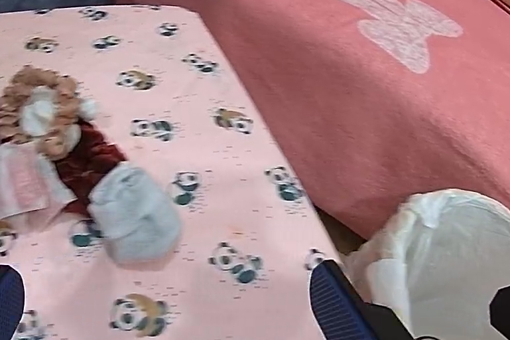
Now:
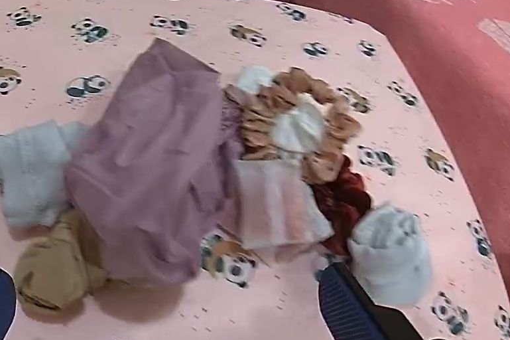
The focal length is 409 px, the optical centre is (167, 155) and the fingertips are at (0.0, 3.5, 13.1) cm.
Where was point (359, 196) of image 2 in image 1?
[107, 164]
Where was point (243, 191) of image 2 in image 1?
out of view
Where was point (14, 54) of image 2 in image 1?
out of view
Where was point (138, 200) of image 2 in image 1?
out of view
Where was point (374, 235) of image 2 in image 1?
[102, 193]
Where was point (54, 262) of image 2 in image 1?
out of view
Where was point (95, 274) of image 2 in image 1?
out of view
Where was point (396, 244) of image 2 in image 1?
[116, 198]
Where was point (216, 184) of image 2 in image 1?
out of view
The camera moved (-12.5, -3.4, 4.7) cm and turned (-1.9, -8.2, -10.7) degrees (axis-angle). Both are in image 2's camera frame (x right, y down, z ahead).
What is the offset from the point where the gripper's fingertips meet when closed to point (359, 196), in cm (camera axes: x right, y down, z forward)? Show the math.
Match in image 1: (107, 164)
Lens distortion: too large to triangulate
Depth by eye: about 24.4 cm
Right of the camera: about 12.4 cm
Down from the camera: about 2.7 cm
Offset = (right, down, depth) - fingertips = (12.4, 2.7, 24.4) - (0.0, 3.5, 13.1) = (12.4, -0.8, 11.3) cm
Between the fingers? no
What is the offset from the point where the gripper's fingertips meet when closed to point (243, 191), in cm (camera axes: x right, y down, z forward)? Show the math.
Match in image 1: out of view, so can't triangulate
Depth by eye: about 22.2 cm
Right of the camera = (x - centre x) * depth / focal length = (243 - 167) * 22.2 / 409 = 4.1 cm
Down from the camera = (y - centre y) * depth / focal length = (191 - 155) * 22.2 / 409 = 2.0 cm
Offset = (right, down, depth) - fingertips = (4.1, 2.0, 22.2) - (0.0, 3.5, 13.1) = (4.1, -1.5, 9.1) cm
Between the fingers? no
